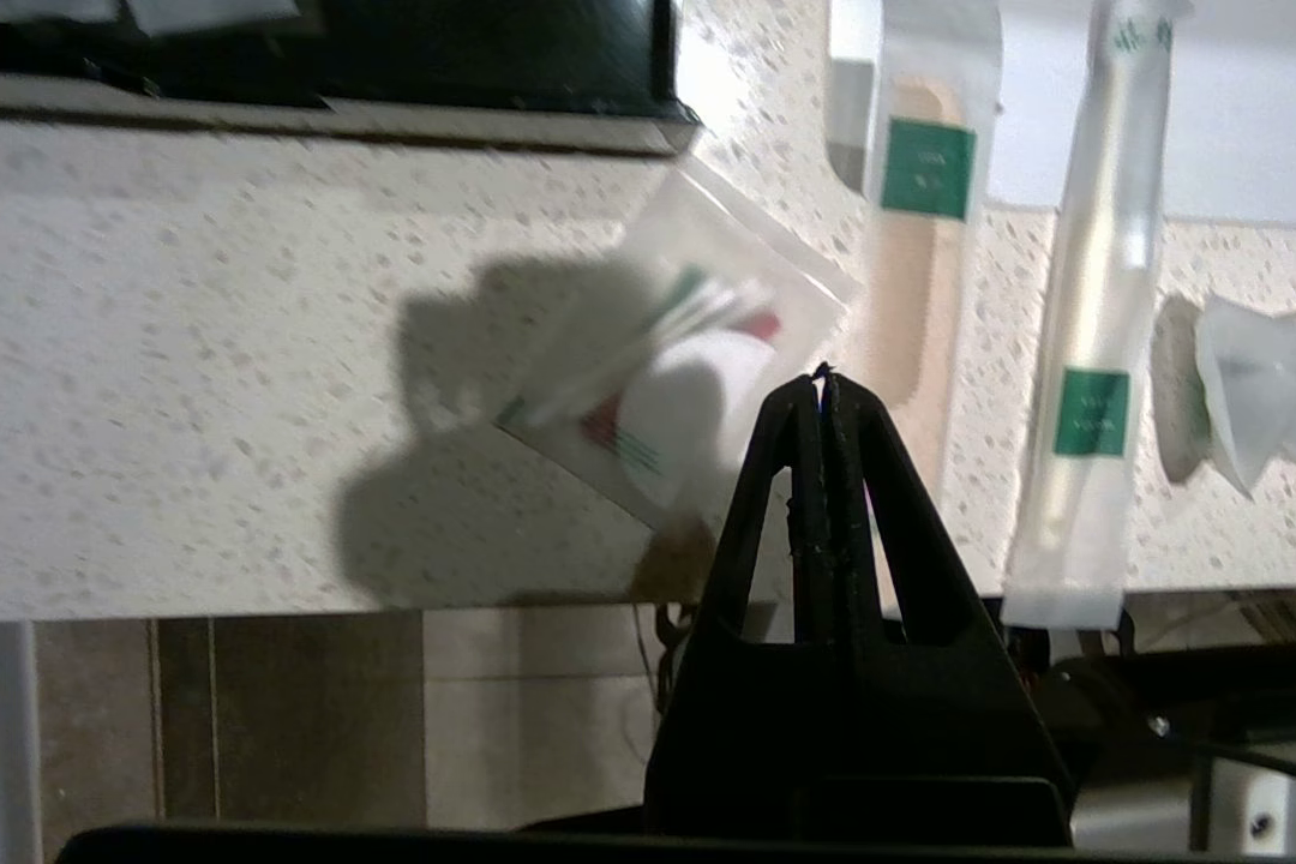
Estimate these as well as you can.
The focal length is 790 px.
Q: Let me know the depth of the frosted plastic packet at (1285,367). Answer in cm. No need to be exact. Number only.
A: 24
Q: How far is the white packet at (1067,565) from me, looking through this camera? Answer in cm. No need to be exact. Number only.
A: 26
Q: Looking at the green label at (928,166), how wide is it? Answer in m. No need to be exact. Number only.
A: 0.03
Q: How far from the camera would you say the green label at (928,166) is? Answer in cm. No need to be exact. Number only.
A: 24
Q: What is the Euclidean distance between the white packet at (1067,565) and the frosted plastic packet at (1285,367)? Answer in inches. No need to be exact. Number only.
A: 4
